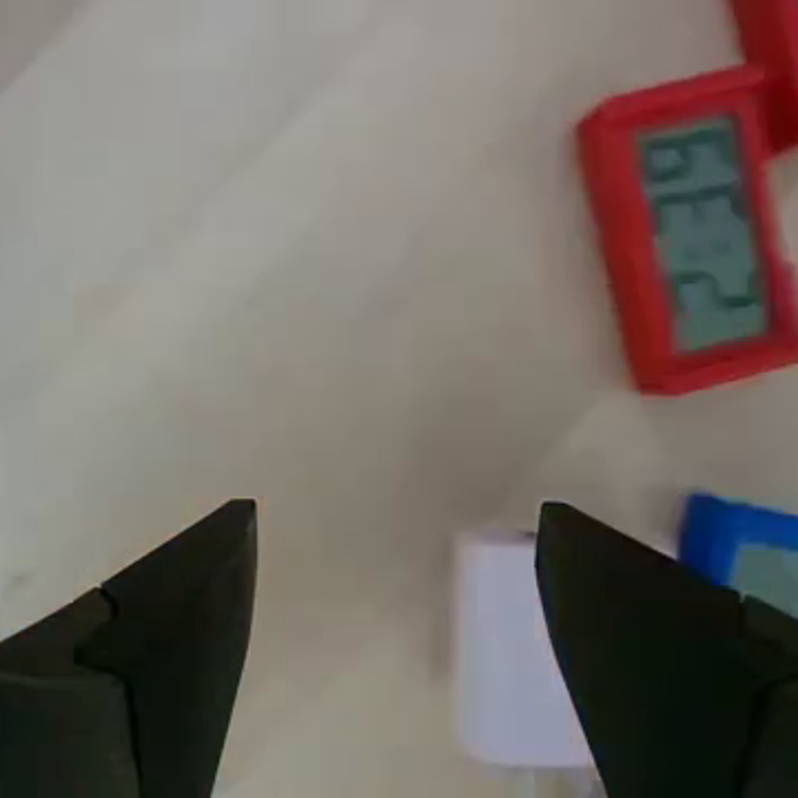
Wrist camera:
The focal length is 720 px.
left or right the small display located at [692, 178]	right
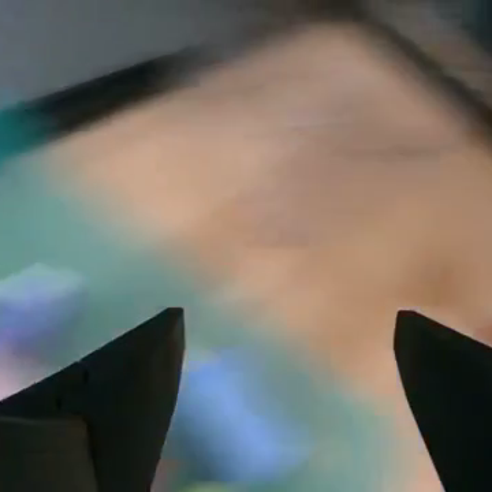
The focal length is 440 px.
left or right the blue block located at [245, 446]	left
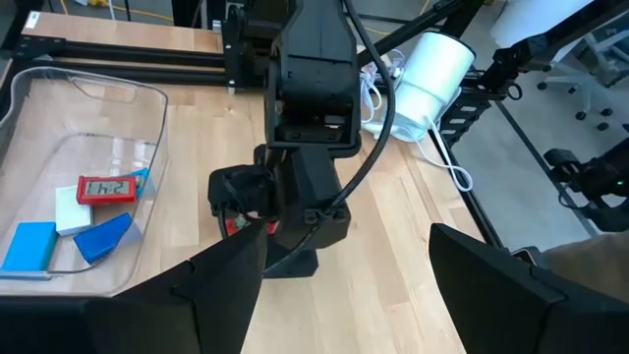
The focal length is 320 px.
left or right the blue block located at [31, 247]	left
